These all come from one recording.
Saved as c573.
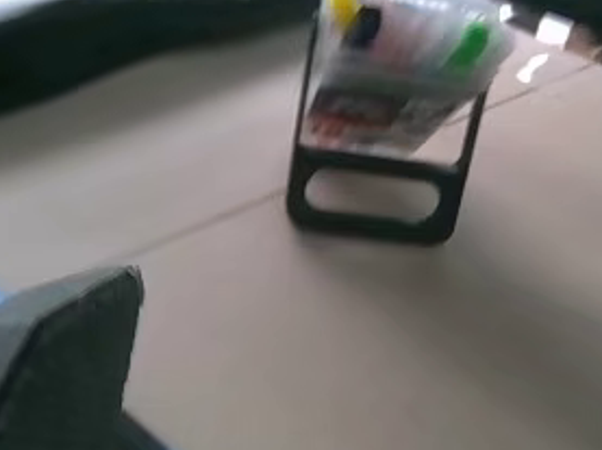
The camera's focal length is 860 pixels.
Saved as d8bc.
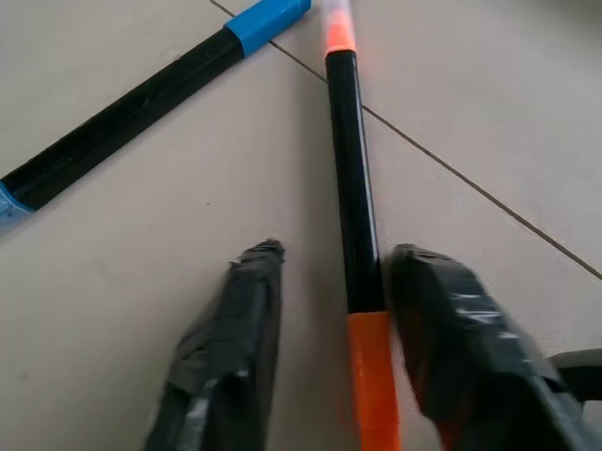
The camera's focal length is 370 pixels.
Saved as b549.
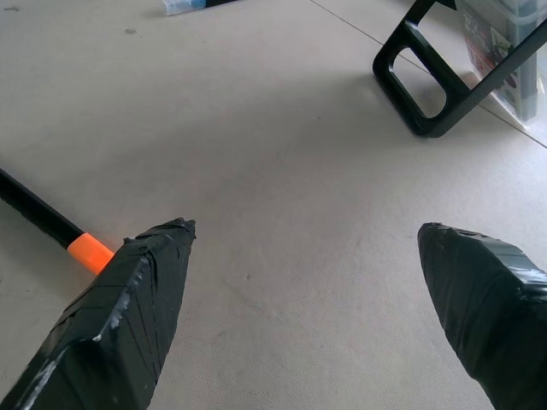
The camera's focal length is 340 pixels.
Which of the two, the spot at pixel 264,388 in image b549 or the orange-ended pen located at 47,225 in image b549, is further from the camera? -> That would be the orange-ended pen located at 47,225 in image b549.
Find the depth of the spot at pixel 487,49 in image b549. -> Close to 0.204 m.
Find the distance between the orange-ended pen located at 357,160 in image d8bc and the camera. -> That's 0.102 m.
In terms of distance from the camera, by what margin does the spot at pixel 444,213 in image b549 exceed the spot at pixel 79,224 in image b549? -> My estimate is 0.030 m.
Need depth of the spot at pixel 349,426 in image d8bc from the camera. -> It's roughly 0.086 m from the lens.
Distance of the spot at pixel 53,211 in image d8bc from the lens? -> It's about 0.106 m away.
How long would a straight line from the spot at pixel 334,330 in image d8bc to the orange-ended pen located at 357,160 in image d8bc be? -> It's about 0.046 m.
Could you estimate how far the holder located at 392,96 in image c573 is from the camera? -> Its depth is about 0.339 m.
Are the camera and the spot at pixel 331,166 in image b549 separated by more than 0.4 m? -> no
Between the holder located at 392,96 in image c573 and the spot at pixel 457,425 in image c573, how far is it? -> The distance is about 0.130 m.
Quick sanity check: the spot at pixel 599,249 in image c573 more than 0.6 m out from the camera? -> no
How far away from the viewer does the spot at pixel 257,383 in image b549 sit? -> It's about 0.123 m away.
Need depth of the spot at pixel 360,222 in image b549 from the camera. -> Close to 0.171 m.
